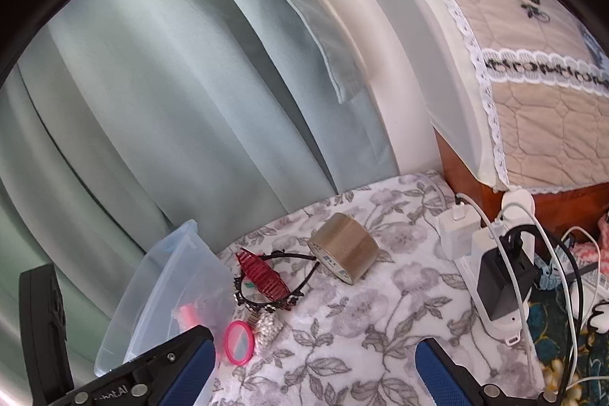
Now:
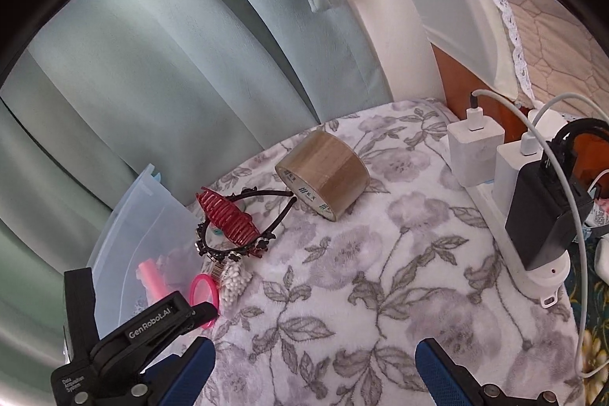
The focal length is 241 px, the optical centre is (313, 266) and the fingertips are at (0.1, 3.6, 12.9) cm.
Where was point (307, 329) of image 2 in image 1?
[330, 367]
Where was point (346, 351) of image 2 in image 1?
[360, 382]
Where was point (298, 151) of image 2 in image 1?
[326, 231]
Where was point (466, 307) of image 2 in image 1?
[447, 348]
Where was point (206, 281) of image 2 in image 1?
[242, 327]
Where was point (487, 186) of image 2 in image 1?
[467, 258]
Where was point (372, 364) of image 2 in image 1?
[379, 390]
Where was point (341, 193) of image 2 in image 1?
[357, 264]
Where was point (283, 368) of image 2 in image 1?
[311, 396]
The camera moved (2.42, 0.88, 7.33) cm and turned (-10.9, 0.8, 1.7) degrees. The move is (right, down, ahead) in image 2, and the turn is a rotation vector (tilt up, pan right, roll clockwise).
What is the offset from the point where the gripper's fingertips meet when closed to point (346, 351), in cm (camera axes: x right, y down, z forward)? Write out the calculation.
Match in image 1: (360, 382)
Lens distortion: too large to triangulate
Depth ≈ 18.3 cm
Right of the camera ≈ 2.7 cm
Down from the camera ≈ 6.8 cm
From the fingertips = (right, down, depth) - fingertips = (2.7, 6.8, 18.3) - (0.1, 3.6, 12.9) = (2.6, 3.2, 5.4) cm
Between the fingers? no
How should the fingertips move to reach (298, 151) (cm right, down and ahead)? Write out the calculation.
Match in image 1: (326, 231)
Lens distortion: too large to triangulate
Depth ≈ 20.8 cm
Right of the camera ≈ -1.4 cm
Down from the camera ≈ -10.9 cm
From the fingertips = (right, down, depth) - fingertips = (-1.4, -10.9, 20.8) - (0.1, 3.6, 12.9) = (-1.5, -14.5, 7.9) cm
Between the fingers? no
